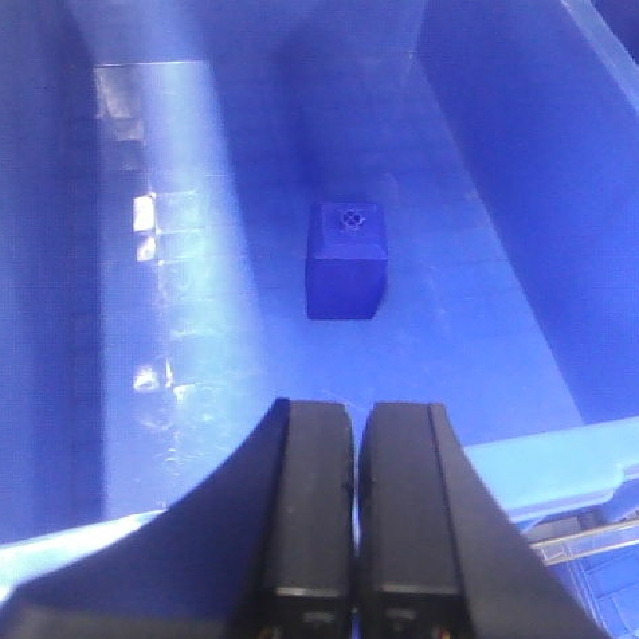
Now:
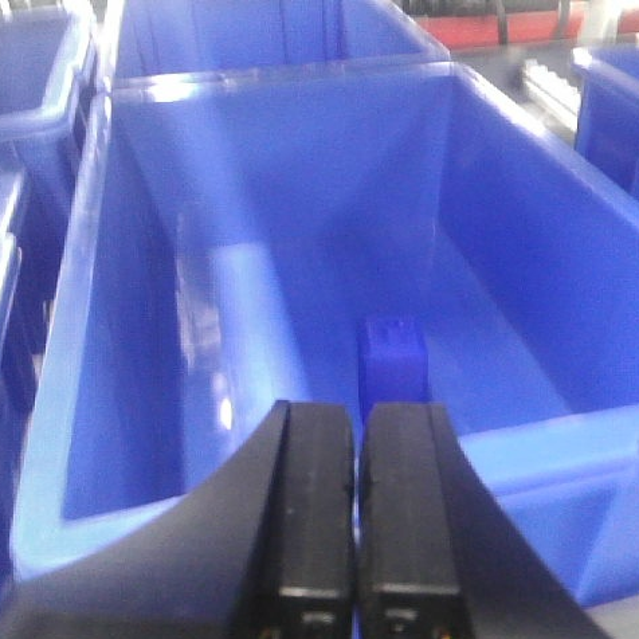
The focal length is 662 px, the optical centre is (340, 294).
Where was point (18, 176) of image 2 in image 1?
out of view
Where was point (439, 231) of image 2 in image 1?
[415, 63]
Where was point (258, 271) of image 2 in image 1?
[197, 99]
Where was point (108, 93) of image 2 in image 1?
out of view
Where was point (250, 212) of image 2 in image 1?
[188, 20]
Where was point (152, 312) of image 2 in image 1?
[64, 157]
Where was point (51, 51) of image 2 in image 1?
out of view
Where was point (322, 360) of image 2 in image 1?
[268, 228]
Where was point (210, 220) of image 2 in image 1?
[137, 27]
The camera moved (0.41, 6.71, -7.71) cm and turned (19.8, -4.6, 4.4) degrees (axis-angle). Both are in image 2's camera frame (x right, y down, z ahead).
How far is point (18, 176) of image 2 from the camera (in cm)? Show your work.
Same point in image 1: out of view, so can't triangulate
Estimated depth: about 47.9 cm
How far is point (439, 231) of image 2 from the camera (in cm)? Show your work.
Same point in image 1: (415, 63)
Lens distortion: small
Corrected for the turn = (415, 63) rotated by (-19.8, 4.6, -4.4) degrees = (455, 292)
Shift in y = 292 - 231 = 61 px
Pixels from centre = 292 - 294 = -2 px
Depth = (focal length * move down - pixels from centre * move ahead) / shift = (662 * 6.71 - (-2) * (-7.71)) / 61 = (4442.02 - 15.42) / 61 = 4426.6 / 61 = 72.6 cm
